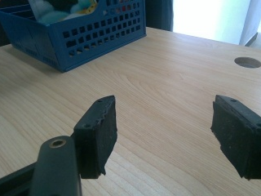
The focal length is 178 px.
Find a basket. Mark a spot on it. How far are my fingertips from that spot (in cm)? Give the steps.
Where the fingertips would meet: at (163, 107), depth ≈ 11.2 cm
Basket: at (90, 37), depth ≈ 36.3 cm
Forward = object depth - fingertip depth = 36.3 - 11.2 = 25.1 cm
Right of the fingertips ≈ -12.9 cm
Down from the fingertips ≈ -13.1 cm
Total distance = √(forward² + right² + down²) = √(25.1² + (-12.9)² + (-13.1)²) = 31.1 cm
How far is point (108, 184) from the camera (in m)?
0.167
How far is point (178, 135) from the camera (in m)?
0.211
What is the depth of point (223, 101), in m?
0.094
